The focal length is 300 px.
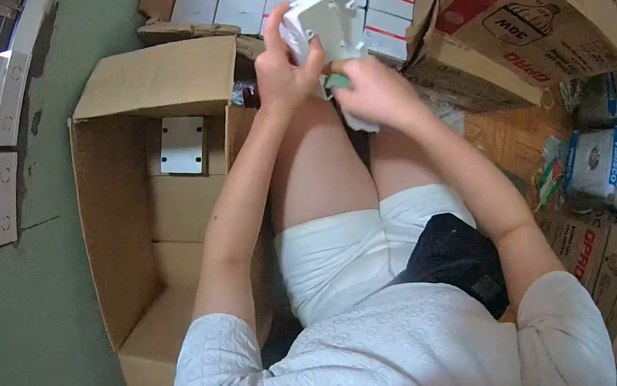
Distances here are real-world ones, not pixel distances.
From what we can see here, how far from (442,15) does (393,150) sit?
34.3 cm

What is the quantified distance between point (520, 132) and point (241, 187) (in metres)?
1.221

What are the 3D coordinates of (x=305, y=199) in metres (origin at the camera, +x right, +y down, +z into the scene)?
(-0.005, 0.010, 0.469)

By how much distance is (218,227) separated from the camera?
0.364 m

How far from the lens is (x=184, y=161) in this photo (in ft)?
2.146

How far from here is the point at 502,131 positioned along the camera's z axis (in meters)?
1.012

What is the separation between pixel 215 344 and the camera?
0.246 m

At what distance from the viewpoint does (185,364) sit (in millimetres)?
229

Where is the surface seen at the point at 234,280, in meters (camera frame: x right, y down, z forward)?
(-0.090, 0.107, 0.346)

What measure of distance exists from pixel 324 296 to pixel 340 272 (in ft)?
0.144

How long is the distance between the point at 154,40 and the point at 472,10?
2.216ft

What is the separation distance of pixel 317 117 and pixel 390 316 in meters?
0.322

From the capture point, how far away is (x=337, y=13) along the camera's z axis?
37.8 cm

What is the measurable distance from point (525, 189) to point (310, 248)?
1.149 m

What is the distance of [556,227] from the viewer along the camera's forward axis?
42.91 inches

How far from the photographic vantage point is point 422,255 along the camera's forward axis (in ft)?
1.250

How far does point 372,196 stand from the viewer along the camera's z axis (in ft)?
1.713

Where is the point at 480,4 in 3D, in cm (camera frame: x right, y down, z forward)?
(37.1, -39.8, 45.8)
